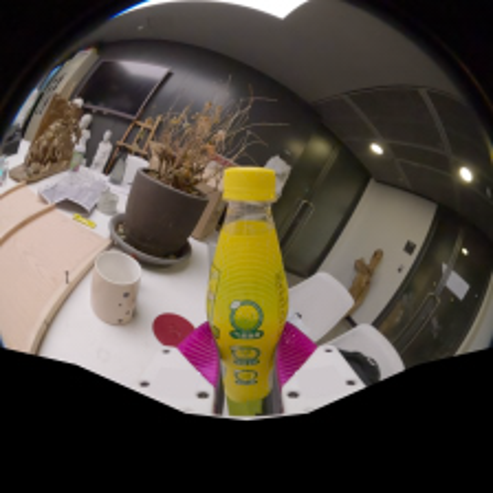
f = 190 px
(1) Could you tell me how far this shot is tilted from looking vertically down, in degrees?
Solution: 74
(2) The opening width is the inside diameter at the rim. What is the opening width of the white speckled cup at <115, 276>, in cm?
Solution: 8.0
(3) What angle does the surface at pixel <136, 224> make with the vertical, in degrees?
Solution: 8
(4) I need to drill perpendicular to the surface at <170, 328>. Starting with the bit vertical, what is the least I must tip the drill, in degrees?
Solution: 1
